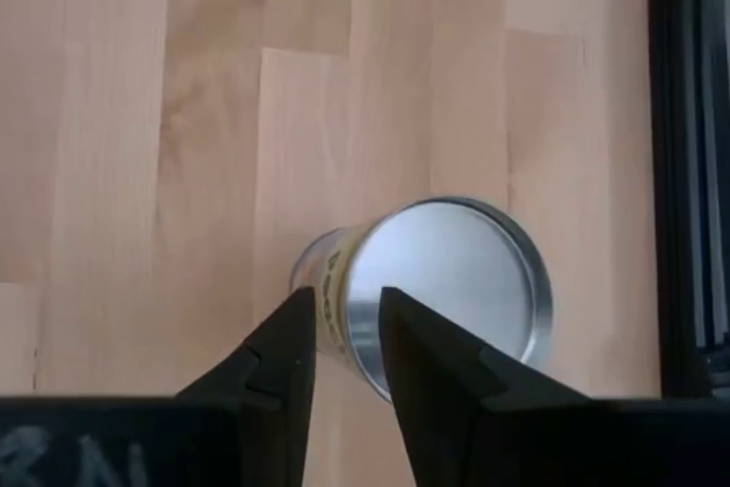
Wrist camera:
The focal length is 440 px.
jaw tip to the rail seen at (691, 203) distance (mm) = 259
